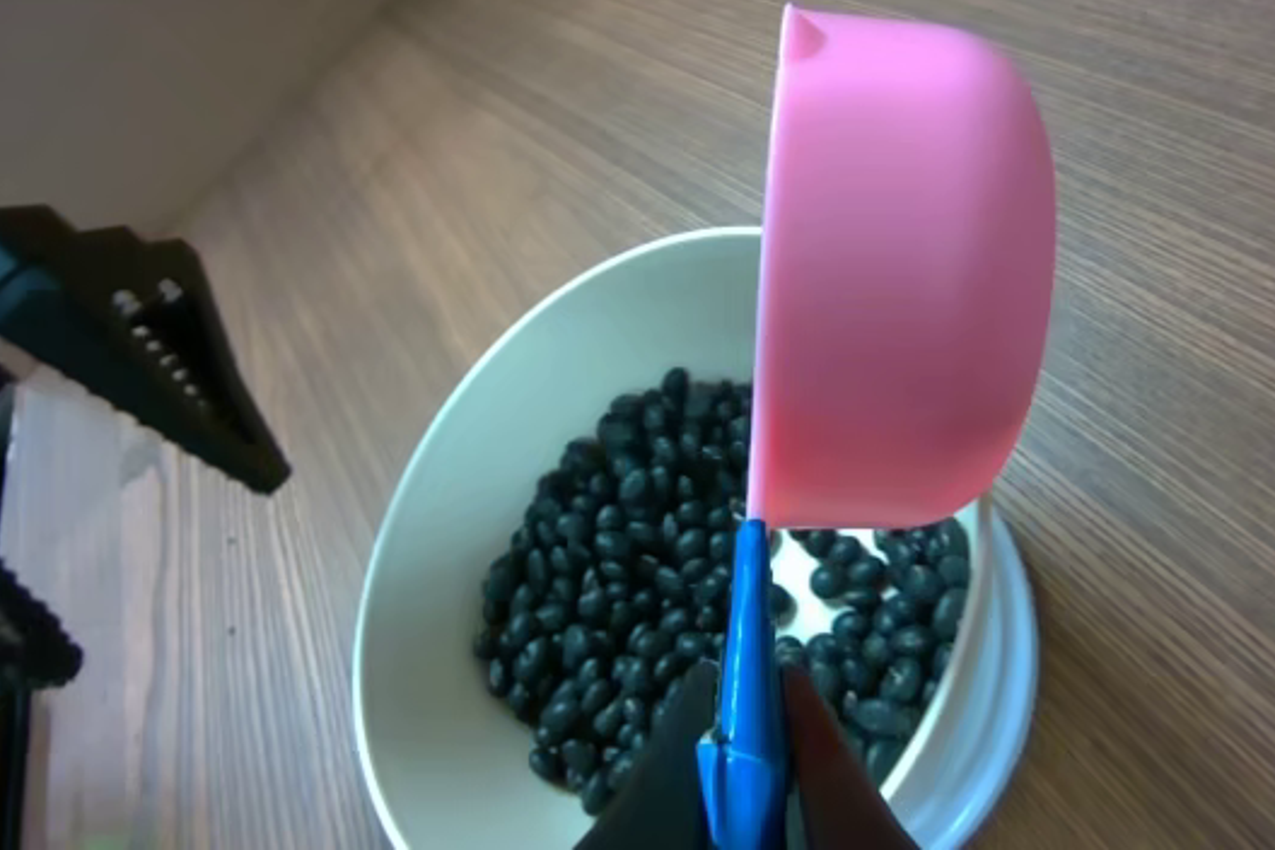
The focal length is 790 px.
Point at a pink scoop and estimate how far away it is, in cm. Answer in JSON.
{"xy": [909, 249], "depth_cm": 9.4}
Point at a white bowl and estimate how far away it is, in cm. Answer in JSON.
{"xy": [655, 315], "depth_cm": 22.8}
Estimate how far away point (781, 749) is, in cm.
6.9
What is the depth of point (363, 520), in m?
0.400
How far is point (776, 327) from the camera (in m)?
0.095
